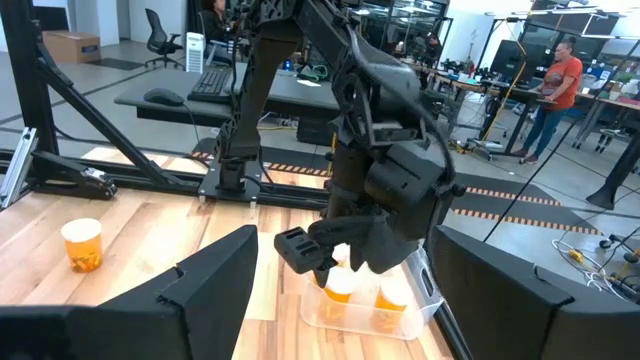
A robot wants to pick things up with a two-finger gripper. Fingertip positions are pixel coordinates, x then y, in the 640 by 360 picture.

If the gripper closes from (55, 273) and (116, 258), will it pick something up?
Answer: No

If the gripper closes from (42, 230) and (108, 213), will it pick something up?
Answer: No

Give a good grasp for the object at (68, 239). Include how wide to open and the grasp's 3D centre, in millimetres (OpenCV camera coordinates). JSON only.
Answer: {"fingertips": [[55, 251], [110, 240]], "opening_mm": 66, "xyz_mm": [-336, 91, 461]}

